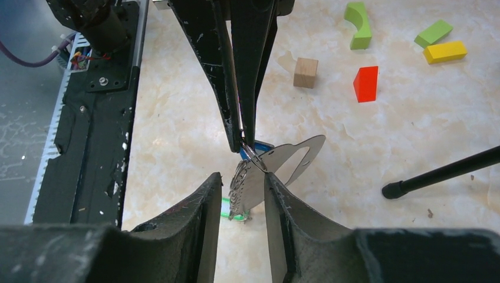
- Scanning the photo from the right edge inward, does the green block seen at (440, 29) show up earlier than the plain wooden cube seen at (306, 68)?
[A] no
[B] yes
- B
- If the green block seen at (440, 29) and the plain wooden cube seen at (306, 68) were packed in a box in reverse order from how the photo shows them, which side would the green block seen at (440, 29) be on, left or right?
[A] right
[B] left
- B
